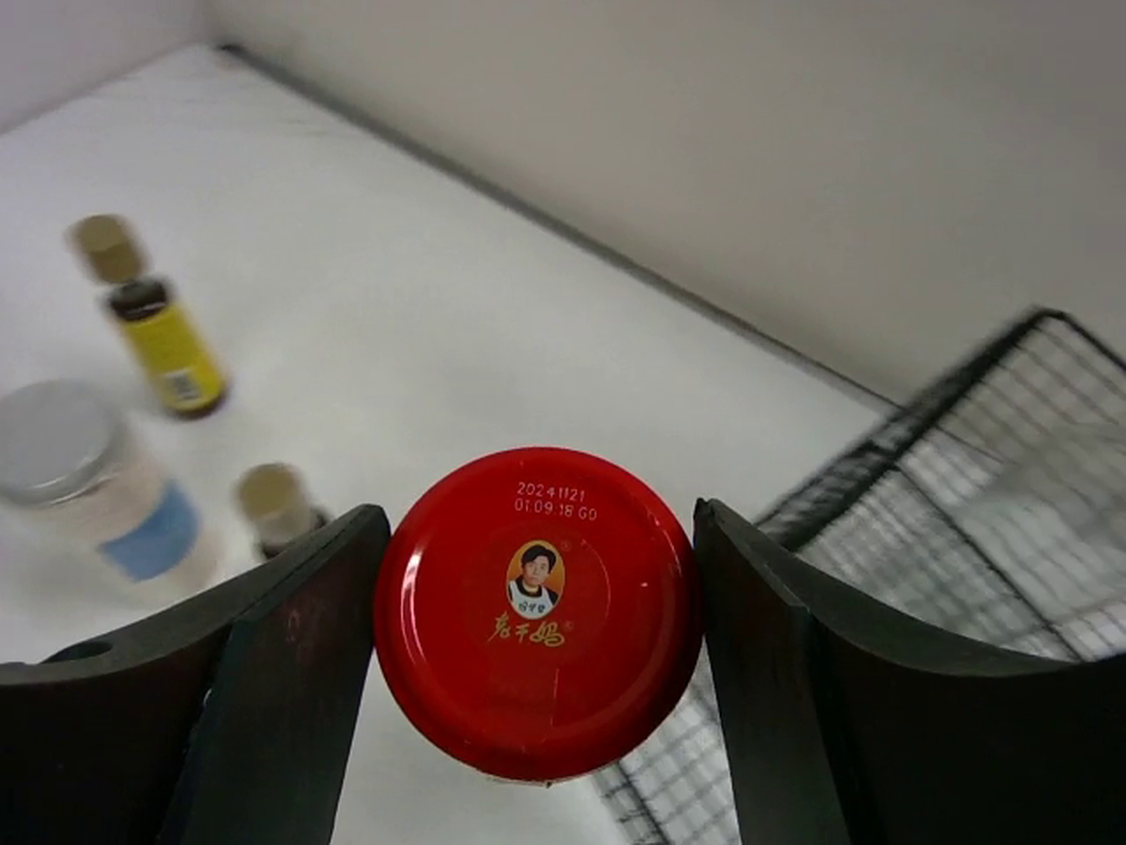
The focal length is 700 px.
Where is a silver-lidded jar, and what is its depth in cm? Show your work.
Position in the image: (80, 474)
Endpoints: (68, 538), (139, 442)
Apparent size = √((139 − 68)² + (538 − 442)²) = 119 px
True size ≈ 5.4 cm
Depth = focal length × true size ÷ apparent size = 700 × 5.4 ÷ 119 = 31.8 cm
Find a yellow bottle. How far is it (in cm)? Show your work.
Position in the image: (185, 377)
Endpoints: (121, 331), (174, 300)
Apparent size = √((174 − 121)² + (331 − 300)²) = 61 px
True size ≈ 3.5 cm
Depth = focal length × true size ÷ apparent size = 700 × 3.5 ÷ 61 = 40.2 cm
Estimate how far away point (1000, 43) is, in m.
0.371
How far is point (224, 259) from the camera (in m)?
0.557
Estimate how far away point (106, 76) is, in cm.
66.2
